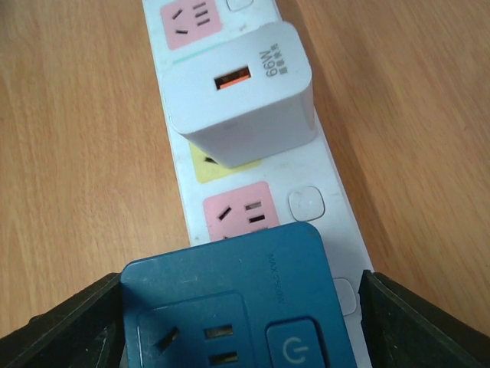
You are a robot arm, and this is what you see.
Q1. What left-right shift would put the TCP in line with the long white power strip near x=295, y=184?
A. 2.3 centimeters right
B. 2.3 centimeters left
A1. A

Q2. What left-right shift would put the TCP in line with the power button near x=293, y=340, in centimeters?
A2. 1.2 centimeters right

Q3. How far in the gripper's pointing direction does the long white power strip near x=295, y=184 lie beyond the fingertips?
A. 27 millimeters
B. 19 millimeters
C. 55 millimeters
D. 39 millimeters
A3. C

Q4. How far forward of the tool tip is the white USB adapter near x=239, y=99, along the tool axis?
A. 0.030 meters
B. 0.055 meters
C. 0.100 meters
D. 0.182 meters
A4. A

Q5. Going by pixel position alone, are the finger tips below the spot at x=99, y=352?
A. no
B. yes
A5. A

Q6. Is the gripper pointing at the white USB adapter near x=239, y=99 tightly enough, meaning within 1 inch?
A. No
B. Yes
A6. A

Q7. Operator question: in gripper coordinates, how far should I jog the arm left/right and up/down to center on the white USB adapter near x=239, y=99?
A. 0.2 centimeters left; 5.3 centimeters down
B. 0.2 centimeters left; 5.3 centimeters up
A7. B

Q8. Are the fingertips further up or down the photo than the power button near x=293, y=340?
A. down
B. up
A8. B

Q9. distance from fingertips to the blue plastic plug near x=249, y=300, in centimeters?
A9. 1.9 centimeters

